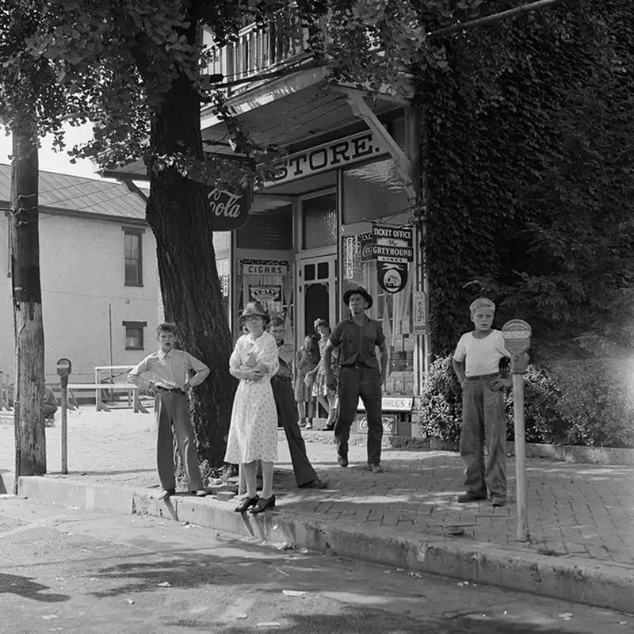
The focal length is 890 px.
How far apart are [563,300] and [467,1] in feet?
14.7

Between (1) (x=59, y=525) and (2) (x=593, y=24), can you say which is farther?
(2) (x=593, y=24)

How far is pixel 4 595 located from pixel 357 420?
845 cm

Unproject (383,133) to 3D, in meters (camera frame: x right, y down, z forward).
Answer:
(0.94, -2.57, 12.42)

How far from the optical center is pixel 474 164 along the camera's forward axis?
1298cm

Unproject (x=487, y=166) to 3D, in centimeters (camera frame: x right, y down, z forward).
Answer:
(254, -224, 1318)

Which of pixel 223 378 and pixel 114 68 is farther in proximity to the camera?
pixel 223 378

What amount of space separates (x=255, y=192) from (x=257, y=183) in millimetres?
6741

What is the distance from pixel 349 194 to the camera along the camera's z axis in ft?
47.3

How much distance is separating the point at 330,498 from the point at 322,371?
414 cm

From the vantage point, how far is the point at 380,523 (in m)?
6.95

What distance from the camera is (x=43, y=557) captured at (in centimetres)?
670

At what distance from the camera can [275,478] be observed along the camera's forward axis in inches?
364

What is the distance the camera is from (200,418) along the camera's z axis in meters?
9.11

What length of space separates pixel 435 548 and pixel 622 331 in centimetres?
635

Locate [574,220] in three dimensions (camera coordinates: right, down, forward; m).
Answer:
(3.78, -1.42, 13.04)

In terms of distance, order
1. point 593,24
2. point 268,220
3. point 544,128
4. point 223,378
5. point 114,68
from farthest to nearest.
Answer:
point 268,220, point 544,128, point 593,24, point 223,378, point 114,68

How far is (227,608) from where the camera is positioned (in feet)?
17.1

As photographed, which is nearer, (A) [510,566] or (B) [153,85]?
(A) [510,566]

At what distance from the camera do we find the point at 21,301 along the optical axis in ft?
35.1

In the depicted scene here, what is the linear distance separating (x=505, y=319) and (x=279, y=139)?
197 inches

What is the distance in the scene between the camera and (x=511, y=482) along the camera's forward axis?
8.70m

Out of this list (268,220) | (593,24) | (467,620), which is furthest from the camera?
(268,220)
